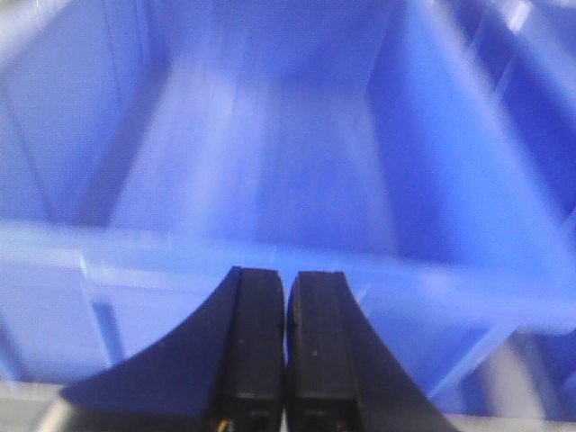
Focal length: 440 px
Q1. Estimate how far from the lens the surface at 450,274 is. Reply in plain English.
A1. The camera is separated from the surface at 450,274 by 210 mm.

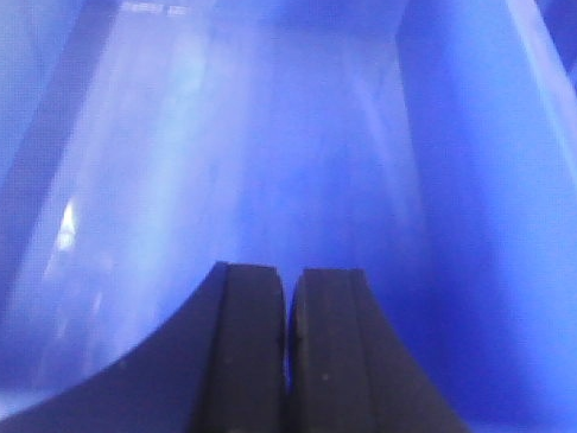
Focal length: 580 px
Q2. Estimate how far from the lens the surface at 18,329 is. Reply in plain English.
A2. The camera is separated from the surface at 18,329 by 351 mm.

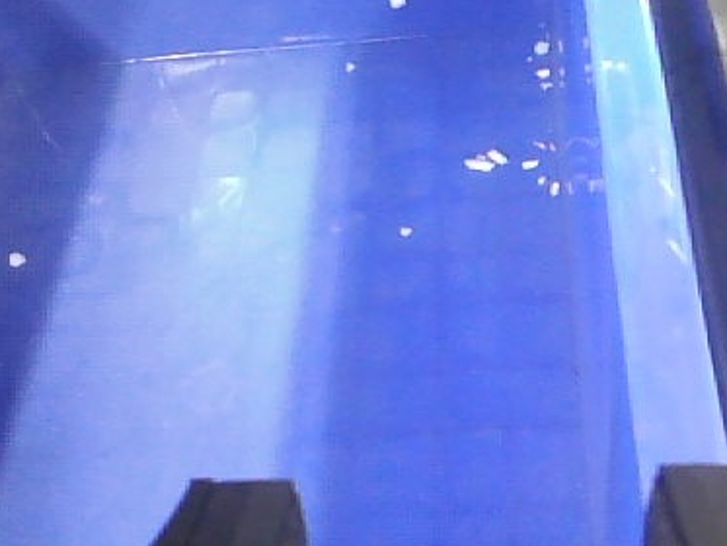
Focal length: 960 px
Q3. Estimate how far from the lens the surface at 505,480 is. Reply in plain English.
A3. The camera is separated from the surface at 505,480 by 364 mm.

